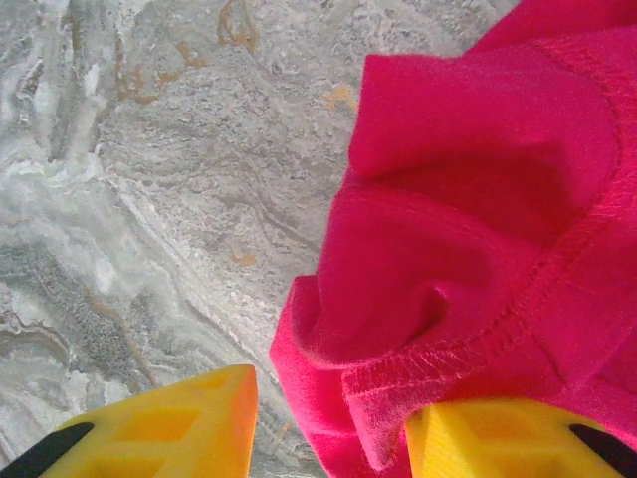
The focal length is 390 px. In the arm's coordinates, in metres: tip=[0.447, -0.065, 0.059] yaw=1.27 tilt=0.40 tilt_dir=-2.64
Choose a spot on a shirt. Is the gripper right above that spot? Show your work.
Shirt: at (469, 199)
Spot straight below the gripper: (328, 386)
Gap right in the image ≈ 0.029 m
Gap up in the image ≈ 0.045 m
Image right, in the arm's axes = (cos(yaw), sin(yaw)) = (cos(1.27), sin(1.27)) = (0.296, 0.955)
Image up, in the arm's axes = (-sin(yaw), cos(yaw)) = (-0.955, 0.296)
Move = gap right · image right + gap up · image up = 0.029 · (0.296, 0.955) + 0.045 · (-0.955, 0.296) = (-0.034, 0.041) m
New position = tip + move = (0.447, -0.065) + (-0.034, 0.041) = (0.413, -0.024) m
Length of the move = √((-0.034)² + 0.041²) = 0.053 m
Lined up (within 0.02 m)? 0.053 ≥ 0.02, so no
